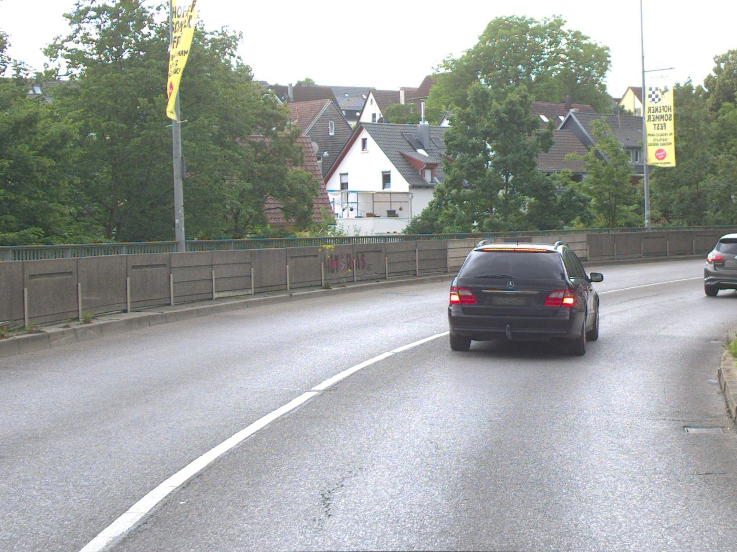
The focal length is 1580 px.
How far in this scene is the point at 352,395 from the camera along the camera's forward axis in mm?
15237

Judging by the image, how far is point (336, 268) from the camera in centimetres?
3493

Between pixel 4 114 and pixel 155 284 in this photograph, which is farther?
pixel 4 114

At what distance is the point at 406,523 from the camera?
862cm

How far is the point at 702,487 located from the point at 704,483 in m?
0.10

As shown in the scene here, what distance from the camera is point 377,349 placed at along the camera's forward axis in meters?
20.9

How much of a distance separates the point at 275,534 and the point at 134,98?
103 feet

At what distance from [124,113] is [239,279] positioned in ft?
34.2

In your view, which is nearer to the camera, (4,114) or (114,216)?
(4,114)

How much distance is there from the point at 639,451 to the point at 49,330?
10305 mm

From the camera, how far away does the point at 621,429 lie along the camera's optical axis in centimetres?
1325

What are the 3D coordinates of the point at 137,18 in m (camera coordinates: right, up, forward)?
(-5.86, 6.49, 40.08)

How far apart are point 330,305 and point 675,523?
21805 millimetres

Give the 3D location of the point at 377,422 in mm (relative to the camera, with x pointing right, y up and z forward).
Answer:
(75, -1220, 13205)

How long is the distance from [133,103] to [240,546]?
1326 inches

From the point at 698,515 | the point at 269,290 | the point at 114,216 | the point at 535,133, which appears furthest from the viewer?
the point at 535,133

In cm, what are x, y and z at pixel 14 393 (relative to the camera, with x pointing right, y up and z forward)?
(-332, -109, 1486)

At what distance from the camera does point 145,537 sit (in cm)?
817

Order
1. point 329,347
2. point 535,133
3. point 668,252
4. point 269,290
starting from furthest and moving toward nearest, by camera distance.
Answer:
1. point 535,133
2. point 668,252
3. point 269,290
4. point 329,347

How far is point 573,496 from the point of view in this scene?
9503mm

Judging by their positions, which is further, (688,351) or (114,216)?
(114,216)

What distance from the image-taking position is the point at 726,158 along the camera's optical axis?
244 feet

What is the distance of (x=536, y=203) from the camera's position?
62.6m
